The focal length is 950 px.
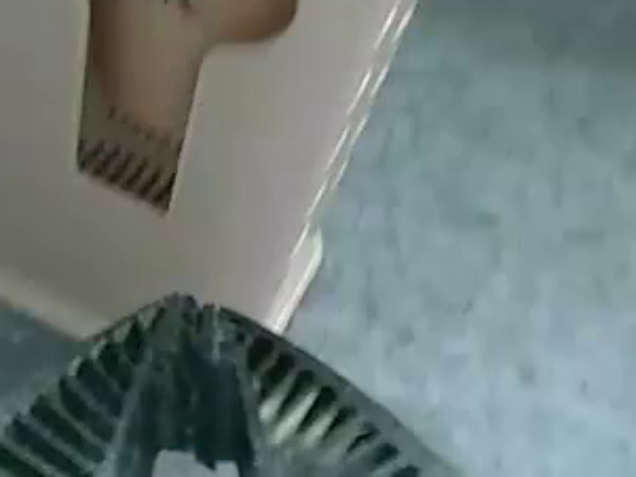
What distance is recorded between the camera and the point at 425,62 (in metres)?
0.348

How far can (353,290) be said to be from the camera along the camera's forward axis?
0.265 m

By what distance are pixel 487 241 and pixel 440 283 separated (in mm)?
26

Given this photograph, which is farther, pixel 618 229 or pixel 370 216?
pixel 618 229

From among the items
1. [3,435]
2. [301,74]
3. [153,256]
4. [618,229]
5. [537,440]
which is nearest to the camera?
[3,435]

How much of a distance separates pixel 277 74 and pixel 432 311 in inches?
4.95

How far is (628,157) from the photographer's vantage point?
0.340 m

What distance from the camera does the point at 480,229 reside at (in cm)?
29.5

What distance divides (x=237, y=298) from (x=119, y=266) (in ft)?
0.088

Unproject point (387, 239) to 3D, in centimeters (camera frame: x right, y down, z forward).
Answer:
(2.0, 0.0, 28.1)

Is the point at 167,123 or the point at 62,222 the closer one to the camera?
the point at 167,123

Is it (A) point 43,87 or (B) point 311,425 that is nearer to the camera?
(B) point 311,425

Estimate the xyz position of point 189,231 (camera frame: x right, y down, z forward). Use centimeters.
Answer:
(-2.6, -0.1, 19.0)

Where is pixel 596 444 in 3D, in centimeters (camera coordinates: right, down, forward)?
(7.0, 5.1, 25.3)

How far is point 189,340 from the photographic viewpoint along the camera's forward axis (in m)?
0.123

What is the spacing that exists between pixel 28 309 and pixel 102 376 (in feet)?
0.409

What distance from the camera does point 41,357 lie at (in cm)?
22.4

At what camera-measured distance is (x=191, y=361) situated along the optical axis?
0.121 meters

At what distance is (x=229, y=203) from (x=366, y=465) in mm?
90

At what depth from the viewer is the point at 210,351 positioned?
0.121 metres

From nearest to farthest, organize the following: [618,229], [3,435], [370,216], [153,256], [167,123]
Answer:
[3,435] < [167,123] < [153,256] < [370,216] < [618,229]

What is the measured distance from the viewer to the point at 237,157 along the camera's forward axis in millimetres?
172
